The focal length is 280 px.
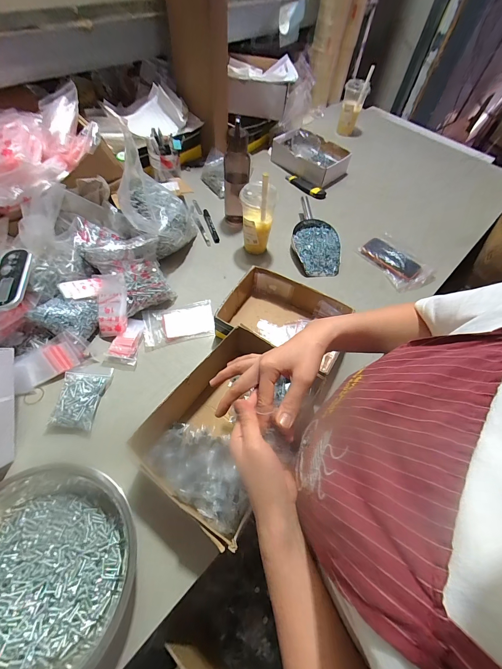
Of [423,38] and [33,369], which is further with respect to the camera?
[423,38]

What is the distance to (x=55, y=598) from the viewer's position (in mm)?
371

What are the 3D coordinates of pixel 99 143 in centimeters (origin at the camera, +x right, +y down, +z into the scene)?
(-33.1, -41.9, 60.8)

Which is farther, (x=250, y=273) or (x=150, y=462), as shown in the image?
(x=250, y=273)

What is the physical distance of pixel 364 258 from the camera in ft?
2.539

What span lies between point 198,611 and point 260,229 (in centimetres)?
83.9

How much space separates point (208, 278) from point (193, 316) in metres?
0.127

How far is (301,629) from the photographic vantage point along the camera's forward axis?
258mm

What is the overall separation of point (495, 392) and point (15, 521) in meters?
0.606

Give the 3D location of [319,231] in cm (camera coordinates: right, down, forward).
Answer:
(19.1, -28.6, 77.0)

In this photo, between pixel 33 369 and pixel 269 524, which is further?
pixel 33 369

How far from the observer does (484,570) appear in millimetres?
151

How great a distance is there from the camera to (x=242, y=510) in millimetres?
377

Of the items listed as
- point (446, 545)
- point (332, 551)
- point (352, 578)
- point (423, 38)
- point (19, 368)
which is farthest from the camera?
point (423, 38)

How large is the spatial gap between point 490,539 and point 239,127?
769 millimetres

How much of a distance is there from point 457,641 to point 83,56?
115.4cm

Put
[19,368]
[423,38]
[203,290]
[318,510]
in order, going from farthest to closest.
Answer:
[423,38] → [203,290] → [19,368] → [318,510]

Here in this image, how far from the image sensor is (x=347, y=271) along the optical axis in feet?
2.440

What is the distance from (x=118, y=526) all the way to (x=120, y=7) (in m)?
1.100

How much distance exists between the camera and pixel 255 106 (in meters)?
1.002

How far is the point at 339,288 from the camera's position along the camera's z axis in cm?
72.1

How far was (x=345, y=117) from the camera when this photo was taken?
1077 mm

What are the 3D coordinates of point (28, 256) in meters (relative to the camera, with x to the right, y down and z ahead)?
(-0.418, -0.147, 0.521)
